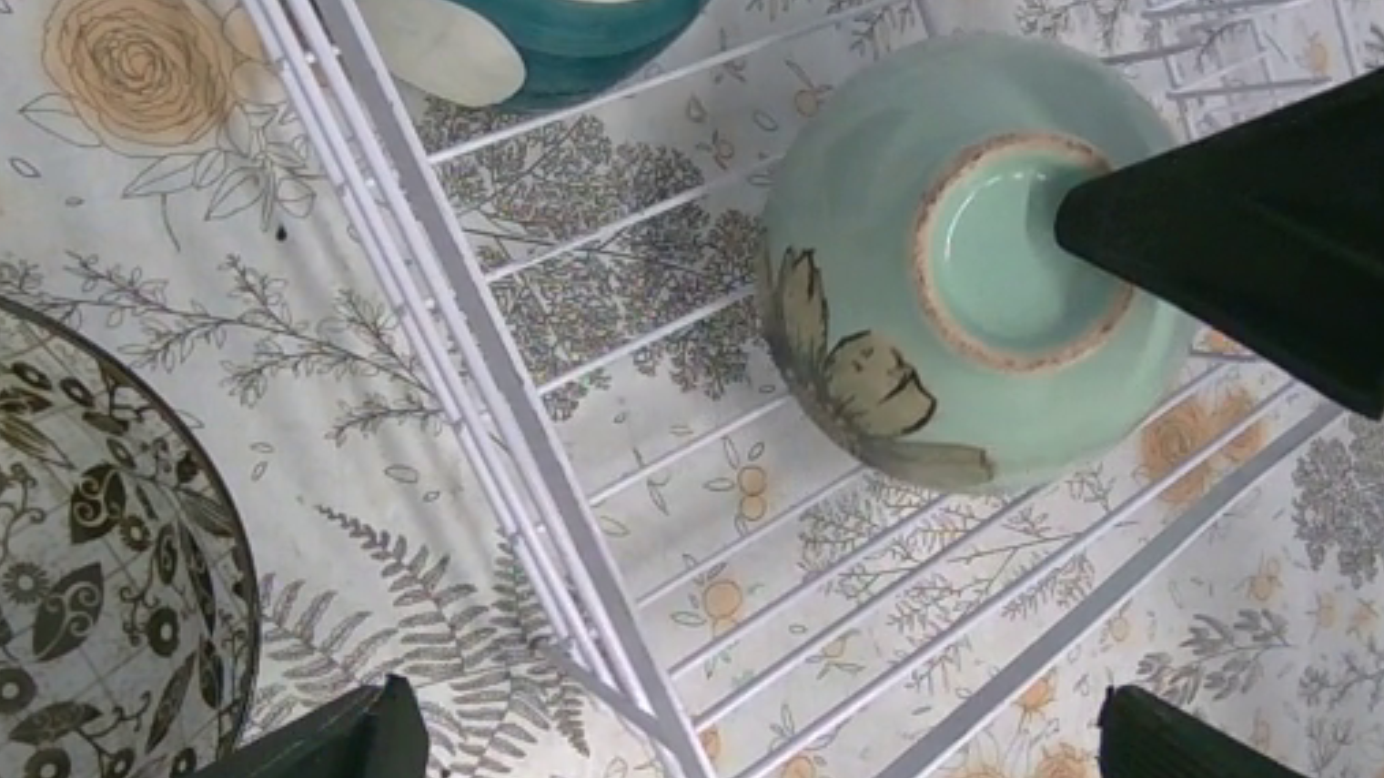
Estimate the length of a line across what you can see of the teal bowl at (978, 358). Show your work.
True size ~ 10.6 cm
Edges: (945, 40), (997, 490)
Size in pixels = sqrt((997 - 945)**2 + (490 - 40)**2) = 453 px
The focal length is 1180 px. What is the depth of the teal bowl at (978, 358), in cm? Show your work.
Distance from the camera = focal length * true size / size in pixels = 1180 * 10.6 / 453 = 27.6 cm
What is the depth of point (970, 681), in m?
0.40
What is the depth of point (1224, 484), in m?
0.46
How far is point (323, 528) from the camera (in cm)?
28.7
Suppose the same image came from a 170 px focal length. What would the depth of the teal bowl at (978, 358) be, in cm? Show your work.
Distance from the camera = focal length * true size / size in pixels = 170 * 10.6 / 453 = 4.0 cm
